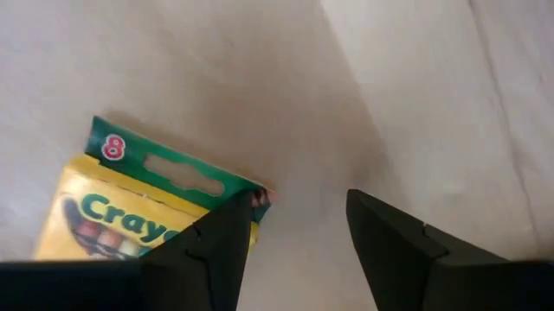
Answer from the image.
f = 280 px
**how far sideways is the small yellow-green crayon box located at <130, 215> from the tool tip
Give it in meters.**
0.063 meters left

